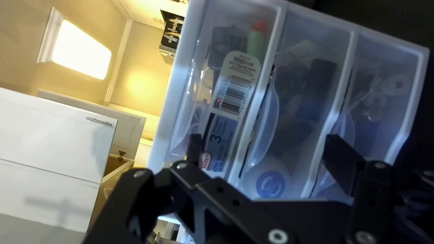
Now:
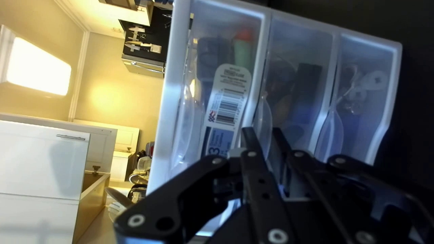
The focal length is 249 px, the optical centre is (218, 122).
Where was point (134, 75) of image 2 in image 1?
[169, 66]
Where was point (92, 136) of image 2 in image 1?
[120, 122]
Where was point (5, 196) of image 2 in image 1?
[35, 169]
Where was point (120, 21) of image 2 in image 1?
[161, 11]
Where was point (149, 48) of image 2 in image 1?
hidden
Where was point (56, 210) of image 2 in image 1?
[78, 190]
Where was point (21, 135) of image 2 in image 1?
[54, 114]
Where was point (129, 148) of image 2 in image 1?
hidden
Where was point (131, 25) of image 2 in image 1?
[172, 16]
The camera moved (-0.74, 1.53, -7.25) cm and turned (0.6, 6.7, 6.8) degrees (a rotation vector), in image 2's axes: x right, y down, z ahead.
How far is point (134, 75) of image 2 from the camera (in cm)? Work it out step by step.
Match in image 1: (169, 66)
Lens distortion: small
With the camera's turn undone = (169, 66) rotated by (-0.6, -6.7, -6.8) degrees = (132, 75)
Shift in x = 132 - 134 = -2 px, too small to triangulate
Depth ≈ 379.7 cm
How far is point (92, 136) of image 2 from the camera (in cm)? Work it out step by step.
Match in image 1: (120, 122)
Lens distortion: small
With the camera's turn undone = (120, 122) rotated by (-0.6, -6.7, -6.8) degrees = (86, 139)
Shift in x = 86 - 92 = -6 px, too small to triangulate
Depth ≈ 229.2 cm
